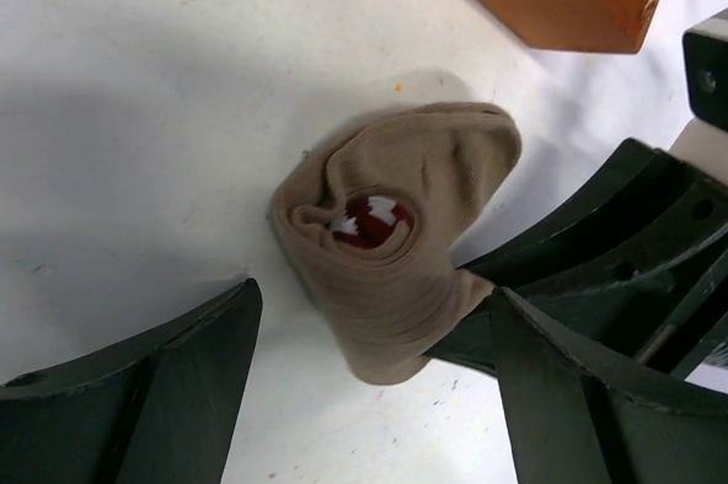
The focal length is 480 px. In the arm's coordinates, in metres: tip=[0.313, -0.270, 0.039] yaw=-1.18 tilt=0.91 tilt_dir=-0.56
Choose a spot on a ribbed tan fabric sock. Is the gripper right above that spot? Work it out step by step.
Ribbed tan fabric sock: at (391, 299)
Spot straight below the gripper: (355, 285)
Offset right in the image ≈ 0.012 m
Offset up in the image ≈ -0.008 m
Image right, in the arm's axes = (cos(yaw), sin(yaw)) = (cos(-1.18), sin(-1.18)) = (0.381, -0.925)
Image up, in the arm's axes = (-sin(yaw), cos(yaw)) = (0.925, 0.381)
Move = offset right * image right + offset up * image up = 0.012 * (0.381, -0.925) + (-0.008) * (0.925, 0.381) = (-0.003, -0.014) m
Goal = tip + move = (0.313, -0.270) + (-0.003, -0.014) = (0.310, -0.284) m
Length of the move = sqrt((-0.003)^2 + (-0.014)^2) = 0.014 m
Lined up (within 0.02 m)? 0.014 < 0.02, so yes
